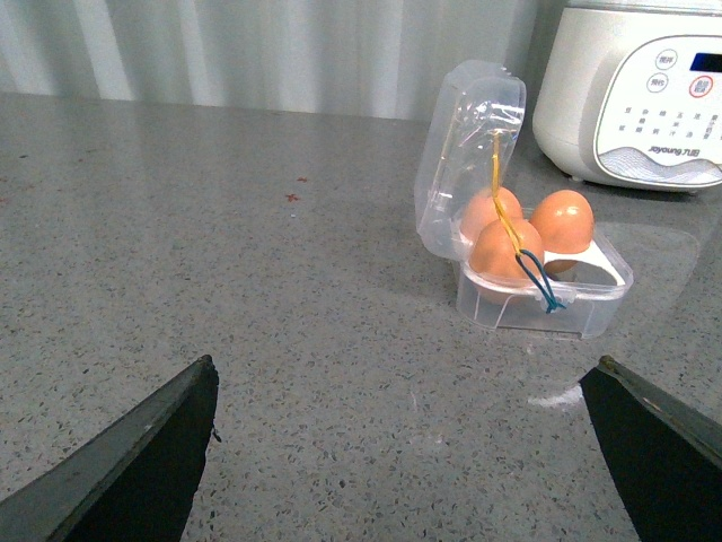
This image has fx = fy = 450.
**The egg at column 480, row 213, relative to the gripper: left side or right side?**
Right, that's it.

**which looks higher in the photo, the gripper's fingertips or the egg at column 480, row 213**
The egg at column 480, row 213 is higher in the photo.

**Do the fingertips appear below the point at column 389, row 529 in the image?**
No.

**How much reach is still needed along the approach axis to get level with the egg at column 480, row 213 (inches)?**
Something like 7.1 in.

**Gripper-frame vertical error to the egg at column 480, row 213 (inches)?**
Shift 1.4 in down.

